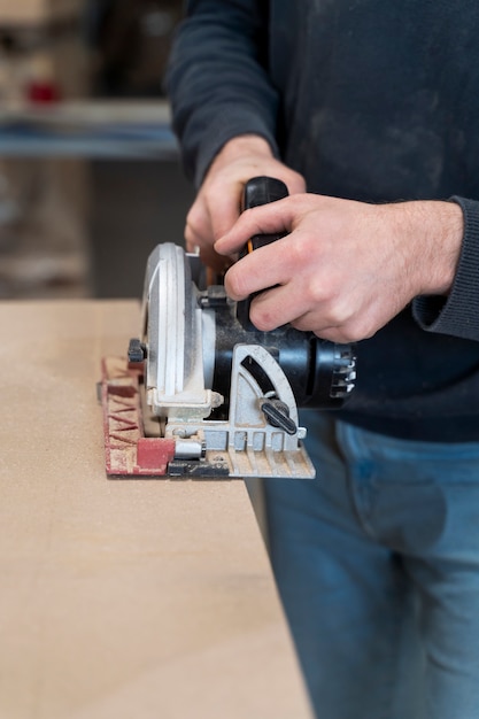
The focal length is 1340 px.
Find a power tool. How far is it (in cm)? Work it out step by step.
Position in the image: (216, 379)
Edge pixels: (177, 478), (285, 186)
Apparent size = sqrt((285 - 177)^2 + (478 - 186)^2) = 311 px
Actual size ≈ 20.3 cm
Depth = focal length * actual size / apparent size = 1340 * 20.3 / 311 = 87.5 cm
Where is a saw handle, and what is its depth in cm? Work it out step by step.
Position in the image: (250, 200)
Edge pixels: (242, 326), (267, 177)
Apparent size = sqrt((267 - 242)^2 + (326 - 177)^2) = 151 px
Actual size ≈ 10.2 cm
Depth = focal length * actual size / apparent size = 1340 * 10.2 / 151 = 90.5 cm
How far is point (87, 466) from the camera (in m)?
0.846
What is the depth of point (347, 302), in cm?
84.4
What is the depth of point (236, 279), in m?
0.852
